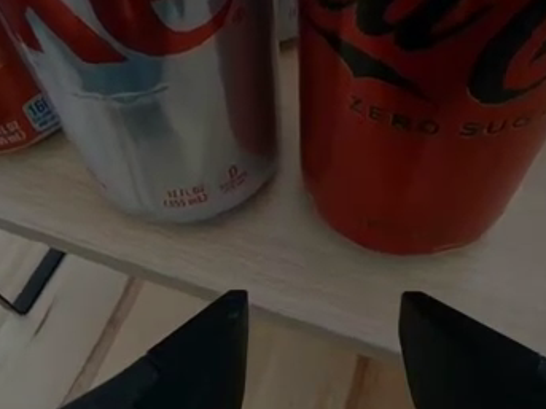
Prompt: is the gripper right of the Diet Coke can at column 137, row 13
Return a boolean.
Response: true

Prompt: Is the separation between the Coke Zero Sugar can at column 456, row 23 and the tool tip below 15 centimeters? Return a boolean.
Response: true

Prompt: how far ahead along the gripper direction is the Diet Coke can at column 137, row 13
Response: approx. 1.2 centimeters

